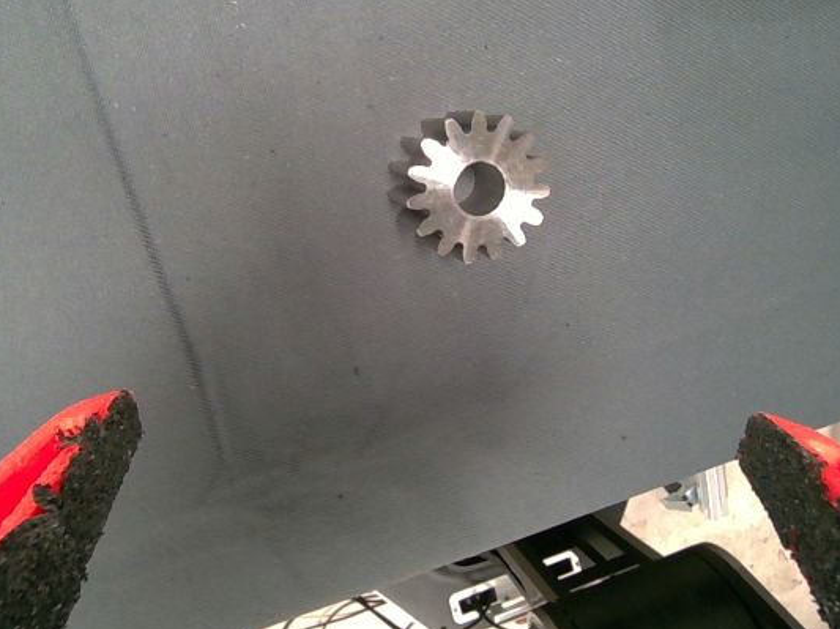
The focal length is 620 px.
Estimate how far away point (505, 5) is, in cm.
17.6
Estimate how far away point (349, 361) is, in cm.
19.0
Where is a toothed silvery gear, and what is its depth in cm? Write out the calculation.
Position in the image: (495, 158)
Opposite edges: (453, 119), (497, 255)
Size in pixels = √((497 - 453)² + (255 - 119)²) = 143 px
Actual size ≈ 3.9 cm
Distance from the camera = focal length · actual size / size in pixels = 620 · 3.9 / 143 = 16.9 cm
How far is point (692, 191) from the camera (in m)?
0.203
